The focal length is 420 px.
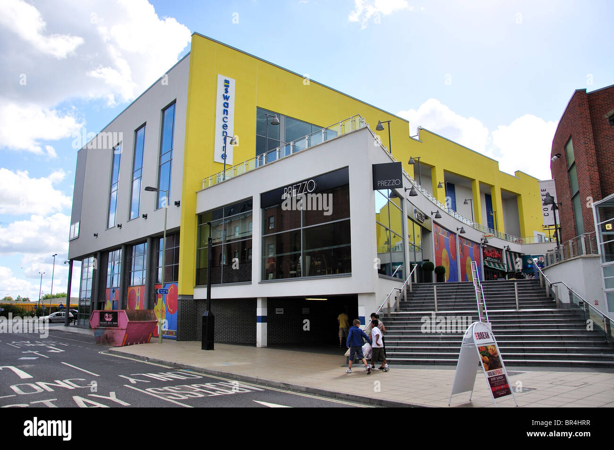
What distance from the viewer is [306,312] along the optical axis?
78.1ft

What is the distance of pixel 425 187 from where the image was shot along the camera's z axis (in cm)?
4472

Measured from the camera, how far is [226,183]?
24406 millimetres

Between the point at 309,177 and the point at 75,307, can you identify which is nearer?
the point at 309,177

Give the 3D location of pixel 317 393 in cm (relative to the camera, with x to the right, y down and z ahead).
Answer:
(23, 376, 938)

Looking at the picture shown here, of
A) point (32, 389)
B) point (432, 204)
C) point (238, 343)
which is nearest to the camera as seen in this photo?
point (32, 389)

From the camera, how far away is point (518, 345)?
42.3 ft

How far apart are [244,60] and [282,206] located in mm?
13601

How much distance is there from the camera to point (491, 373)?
7043 millimetres

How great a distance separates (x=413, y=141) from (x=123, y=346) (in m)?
31.6

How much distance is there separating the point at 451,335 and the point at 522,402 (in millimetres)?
6813

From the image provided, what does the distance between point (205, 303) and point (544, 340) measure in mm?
18412

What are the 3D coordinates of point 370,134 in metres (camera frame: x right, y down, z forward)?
(2.61, -3.72, 17.27)

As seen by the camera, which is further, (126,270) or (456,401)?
(126,270)

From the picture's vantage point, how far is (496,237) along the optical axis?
4494 cm

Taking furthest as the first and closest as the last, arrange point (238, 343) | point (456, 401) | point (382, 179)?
1. point (238, 343)
2. point (382, 179)
3. point (456, 401)

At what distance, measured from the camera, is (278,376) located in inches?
456

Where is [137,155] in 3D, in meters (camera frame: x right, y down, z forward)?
(-13.77, -5.68, 34.22)

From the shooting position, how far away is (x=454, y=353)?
12.9 m

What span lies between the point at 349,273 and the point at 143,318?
1291cm

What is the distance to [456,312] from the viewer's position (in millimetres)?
16156

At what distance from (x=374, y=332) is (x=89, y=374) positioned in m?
8.25
